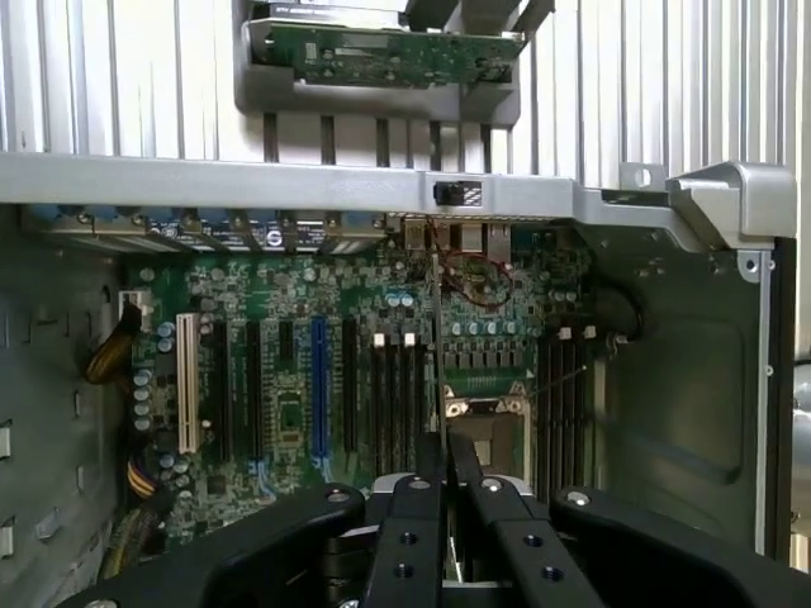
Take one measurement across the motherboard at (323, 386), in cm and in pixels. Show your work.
Actual size ≈ 27.9 cm
Opposite edges: (130, 402), (538, 369)
Size in the image = √((538 - 130)² + (402 - 369)²) = 409 px
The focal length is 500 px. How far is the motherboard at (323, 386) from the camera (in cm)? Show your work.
Depth = focal length · actual size / size in the image = 500 · 27.9 / 409 = 34.1 cm
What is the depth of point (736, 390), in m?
0.25
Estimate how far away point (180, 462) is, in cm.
31.5
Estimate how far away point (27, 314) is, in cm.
20.8
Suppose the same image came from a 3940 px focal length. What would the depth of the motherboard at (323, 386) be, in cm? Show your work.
Depth = focal length · actual size / size in the image = 3940 · 27.9 / 409 = 268.8 cm
